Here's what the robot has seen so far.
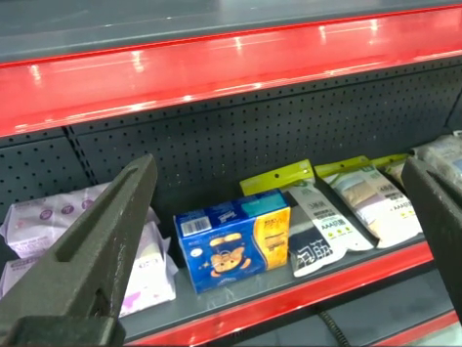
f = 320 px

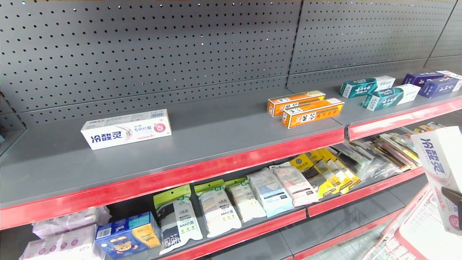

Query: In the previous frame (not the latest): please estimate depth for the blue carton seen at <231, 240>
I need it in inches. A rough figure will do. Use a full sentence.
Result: The estimated depth of the blue carton seen at <231, 240> from the camera is 18 in.
